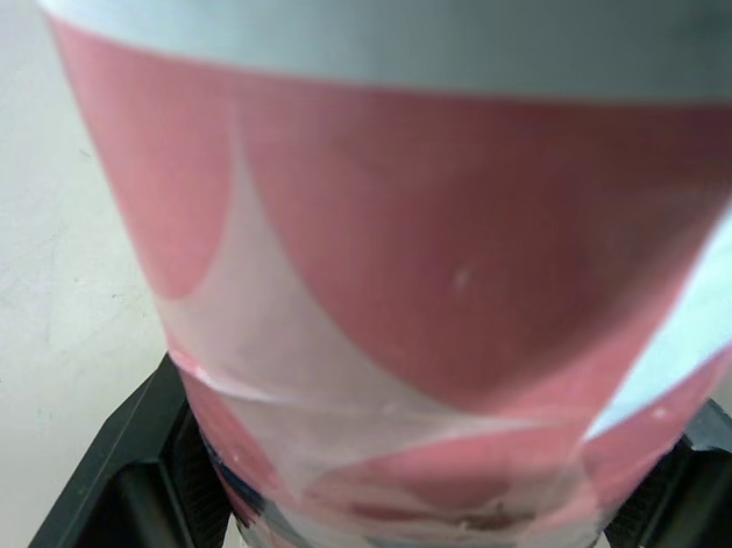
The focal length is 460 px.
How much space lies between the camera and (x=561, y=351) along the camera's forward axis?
0.075 metres

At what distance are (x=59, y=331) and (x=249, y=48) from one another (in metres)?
0.080

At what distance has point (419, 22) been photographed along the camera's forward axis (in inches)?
4.02

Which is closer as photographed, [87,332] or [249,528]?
[249,528]

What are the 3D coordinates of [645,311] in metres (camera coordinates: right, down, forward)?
(0.051, 0.007, 0.083)

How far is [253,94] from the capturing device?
0.309 feet

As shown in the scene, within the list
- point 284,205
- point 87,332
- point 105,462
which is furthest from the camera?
point 87,332

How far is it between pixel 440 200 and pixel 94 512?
0.068 meters

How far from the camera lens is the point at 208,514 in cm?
6.9

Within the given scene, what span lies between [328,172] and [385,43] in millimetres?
39

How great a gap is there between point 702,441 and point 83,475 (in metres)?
0.086

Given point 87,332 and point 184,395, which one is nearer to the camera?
point 184,395

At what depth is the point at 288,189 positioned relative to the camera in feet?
0.276

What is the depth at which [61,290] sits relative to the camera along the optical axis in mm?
111

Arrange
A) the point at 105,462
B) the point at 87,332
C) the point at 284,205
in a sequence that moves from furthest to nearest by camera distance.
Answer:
the point at 87,332
the point at 284,205
the point at 105,462

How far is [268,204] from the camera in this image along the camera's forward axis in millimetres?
84

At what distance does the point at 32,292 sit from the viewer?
0.362ft

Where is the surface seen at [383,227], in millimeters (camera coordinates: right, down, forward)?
(3, -8, 79)

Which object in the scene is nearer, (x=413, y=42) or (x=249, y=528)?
(x=249, y=528)

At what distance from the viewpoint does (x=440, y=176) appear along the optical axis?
0.270 ft

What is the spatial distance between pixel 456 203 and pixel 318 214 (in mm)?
24

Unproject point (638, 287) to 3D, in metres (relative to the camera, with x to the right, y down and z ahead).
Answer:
(0.050, 0.003, 0.083)
